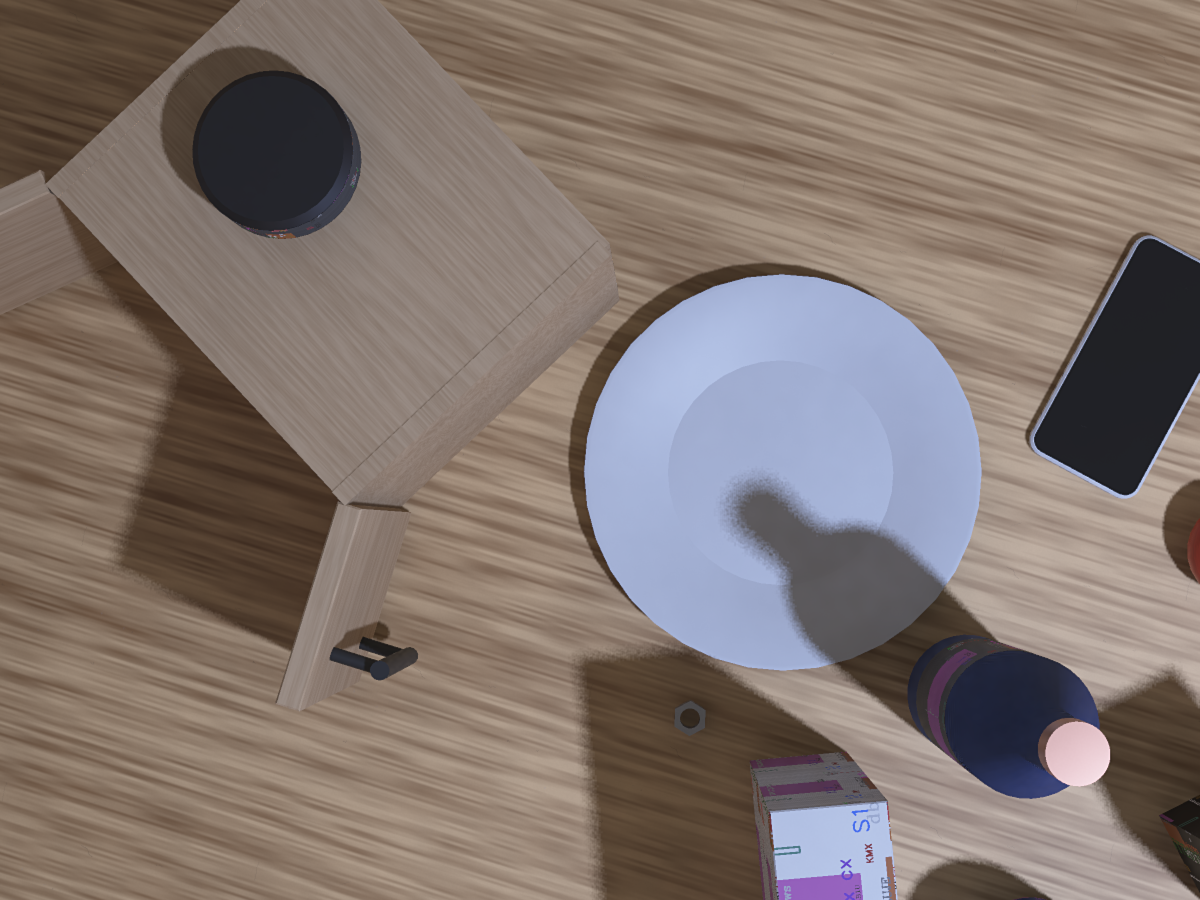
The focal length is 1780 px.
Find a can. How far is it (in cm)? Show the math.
Pixel: (276, 154)
Endpoints: (216, 94), (337, 215)
Apparent span = √((337 - 216)² + (215 - 94)²) = 171 px
Physical span ≈ 8.8 cm
Depth = focal length · physical span / apparent span = 1780 · 8.8 / 171 = 91.6 cm
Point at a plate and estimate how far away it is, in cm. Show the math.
Pixel: (782, 472)
Endpoints: (643, 332), (922, 612)
Apparent span = √((922 - 643)² + (612 - 332)²) = 395 px
Physical span ≈ 24.8 cm
Depth = focal length · physical span / apparent span = 1780 · 24.8 / 395 = 111.8 cm
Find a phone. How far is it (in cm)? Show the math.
Pixel: (1127, 373)
Endpoints: (1082, 338), (1189, 395)
Apparent span = √((1189 - 1082)² + (395 - 338)²) = 121 px
Physical span ≈ 7.6 cm
Depth = focal length · physical span / apparent span = 1780 · 7.6 / 121 = 111.8 cm
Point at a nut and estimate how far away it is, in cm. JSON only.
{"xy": [686, 728], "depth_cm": 112.7}
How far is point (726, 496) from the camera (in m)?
1.138
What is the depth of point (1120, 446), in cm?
112.7
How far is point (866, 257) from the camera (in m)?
1.146
